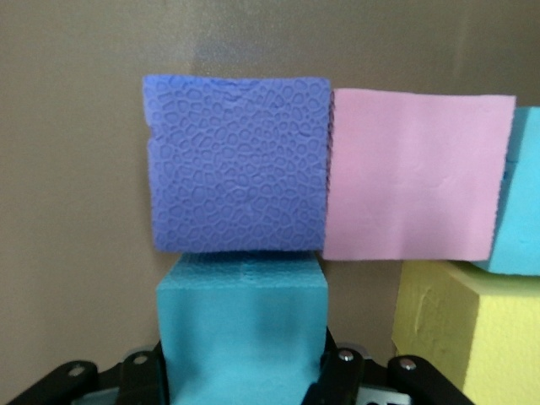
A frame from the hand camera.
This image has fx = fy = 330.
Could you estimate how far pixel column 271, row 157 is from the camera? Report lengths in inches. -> 4.3 in
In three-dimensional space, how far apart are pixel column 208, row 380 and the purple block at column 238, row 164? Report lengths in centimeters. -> 7.8 cm
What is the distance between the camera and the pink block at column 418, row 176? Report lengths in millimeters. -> 112 mm
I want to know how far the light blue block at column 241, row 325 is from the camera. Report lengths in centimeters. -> 11.4 cm
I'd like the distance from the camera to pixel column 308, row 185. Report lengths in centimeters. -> 11.1 cm
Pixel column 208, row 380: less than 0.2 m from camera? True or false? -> True
